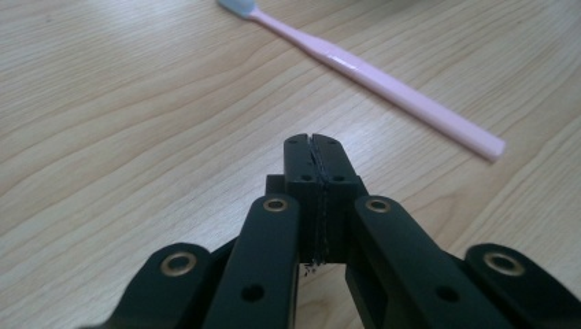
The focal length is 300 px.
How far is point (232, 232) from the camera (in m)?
0.13
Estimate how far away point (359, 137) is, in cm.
15.3
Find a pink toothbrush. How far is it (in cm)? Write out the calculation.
Location: (388, 87)
Edge pixels: (356, 82), (367, 63)
Span in the image = sqrt((367 - 356)**2 + (82 - 63)**2) = 22 px
True span ~ 1.3 cm
Depth = focal length * true span / span in the image = 300 * 1.3 / 22 = 17.7 cm
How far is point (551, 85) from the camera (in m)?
0.18
